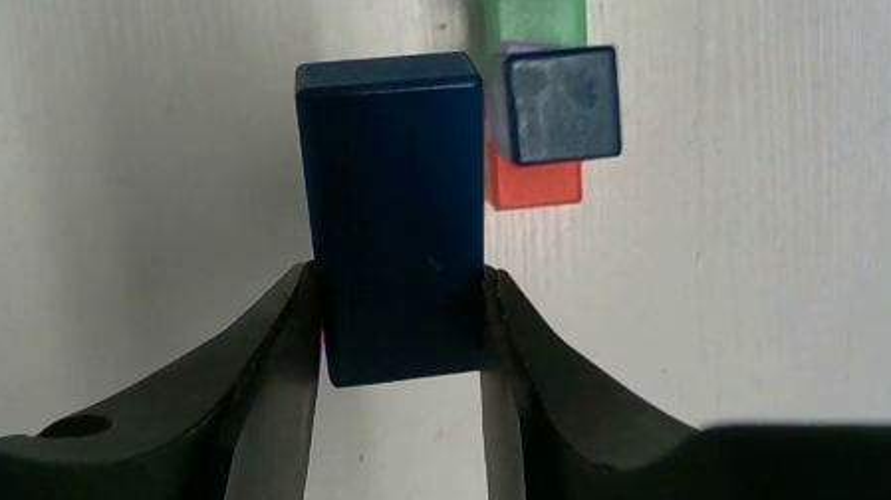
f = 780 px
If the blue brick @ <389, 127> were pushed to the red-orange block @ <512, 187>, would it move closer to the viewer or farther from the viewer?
farther

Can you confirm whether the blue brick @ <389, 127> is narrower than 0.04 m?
yes

